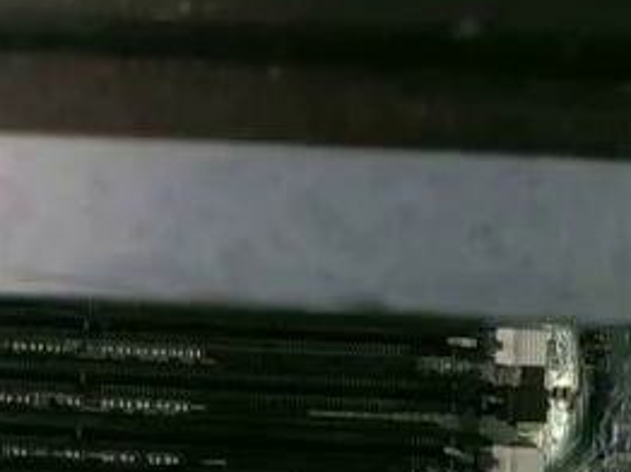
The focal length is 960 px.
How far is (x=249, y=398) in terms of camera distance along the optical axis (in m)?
0.183

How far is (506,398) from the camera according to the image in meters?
0.174

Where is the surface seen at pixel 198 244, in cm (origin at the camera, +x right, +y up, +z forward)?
(-0.5, 0.0, 3.8)

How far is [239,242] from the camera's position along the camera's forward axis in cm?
3.8

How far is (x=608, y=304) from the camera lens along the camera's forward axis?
0.039 m

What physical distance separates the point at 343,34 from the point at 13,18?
0.013 meters

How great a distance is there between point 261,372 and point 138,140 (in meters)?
0.149

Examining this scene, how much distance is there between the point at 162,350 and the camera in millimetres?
182

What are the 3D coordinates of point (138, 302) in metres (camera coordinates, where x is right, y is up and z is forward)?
(-0.007, -0.003, 0.038)

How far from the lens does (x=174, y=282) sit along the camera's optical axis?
3.8 centimetres

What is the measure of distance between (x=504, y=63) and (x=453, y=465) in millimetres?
154

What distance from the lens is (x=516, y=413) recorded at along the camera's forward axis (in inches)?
6.80

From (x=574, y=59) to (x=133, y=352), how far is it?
152 mm

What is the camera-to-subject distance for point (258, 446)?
18.3cm

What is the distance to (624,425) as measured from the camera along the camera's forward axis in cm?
19.3

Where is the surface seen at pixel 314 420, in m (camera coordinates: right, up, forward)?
(-0.001, -0.035, 0.184)
